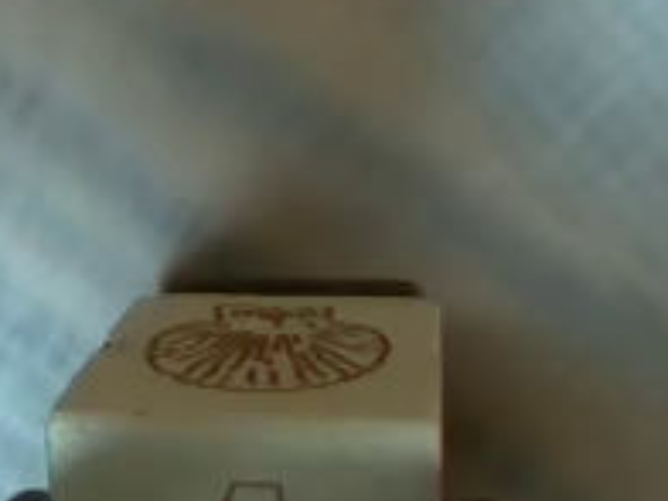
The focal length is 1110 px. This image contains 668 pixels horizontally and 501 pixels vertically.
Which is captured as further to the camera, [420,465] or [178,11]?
[178,11]

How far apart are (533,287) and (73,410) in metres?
0.050

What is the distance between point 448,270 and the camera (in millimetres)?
114

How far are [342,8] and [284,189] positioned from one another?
19mm

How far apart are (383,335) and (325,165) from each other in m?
0.021

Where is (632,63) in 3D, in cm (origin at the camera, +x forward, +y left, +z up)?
(10.8, -2.9, 1.8)

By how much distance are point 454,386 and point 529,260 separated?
0.050 ft

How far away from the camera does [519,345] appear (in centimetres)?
11.6

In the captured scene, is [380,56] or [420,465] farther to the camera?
[380,56]

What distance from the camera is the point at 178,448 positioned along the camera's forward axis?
0.084 metres

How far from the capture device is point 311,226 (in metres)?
0.113

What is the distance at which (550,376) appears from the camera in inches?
4.58

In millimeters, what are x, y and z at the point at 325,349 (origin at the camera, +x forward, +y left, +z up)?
(97, 1, -8)

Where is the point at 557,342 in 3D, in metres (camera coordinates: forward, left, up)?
(0.115, -0.022, -0.009)

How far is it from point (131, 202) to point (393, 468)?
44 millimetres

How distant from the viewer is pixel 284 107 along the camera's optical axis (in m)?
0.110

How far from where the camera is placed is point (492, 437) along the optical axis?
119 millimetres

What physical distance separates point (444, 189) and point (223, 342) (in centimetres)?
2.8

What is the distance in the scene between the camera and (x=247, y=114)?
110 mm

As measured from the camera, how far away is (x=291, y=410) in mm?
86

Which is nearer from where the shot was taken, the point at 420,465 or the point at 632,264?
the point at 420,465
